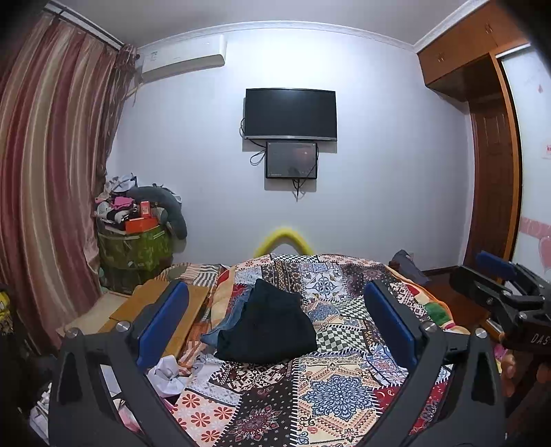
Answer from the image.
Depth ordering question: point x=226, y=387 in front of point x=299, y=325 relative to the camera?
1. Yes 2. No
1.
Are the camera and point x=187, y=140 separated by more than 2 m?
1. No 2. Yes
1.
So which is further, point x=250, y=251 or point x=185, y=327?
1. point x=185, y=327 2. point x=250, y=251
2.
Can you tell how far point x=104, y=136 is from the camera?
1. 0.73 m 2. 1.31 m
2.
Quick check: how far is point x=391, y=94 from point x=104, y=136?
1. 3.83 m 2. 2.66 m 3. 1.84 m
2.
